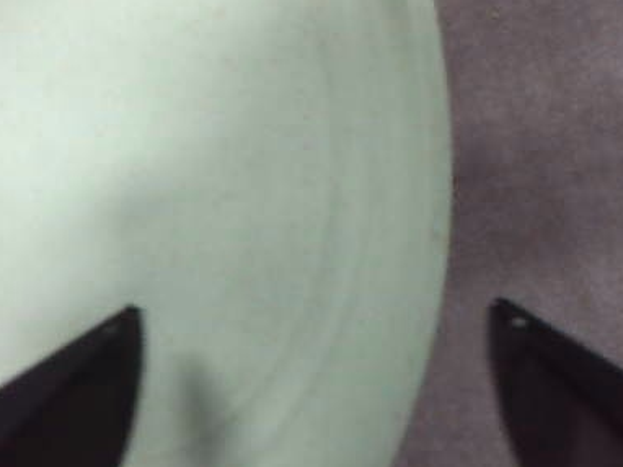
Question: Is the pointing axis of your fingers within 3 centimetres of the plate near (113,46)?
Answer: Nope.

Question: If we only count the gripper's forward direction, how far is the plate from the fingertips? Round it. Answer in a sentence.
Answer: The plate is 4 centimetres ahead.

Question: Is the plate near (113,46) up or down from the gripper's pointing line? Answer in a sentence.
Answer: Go up.

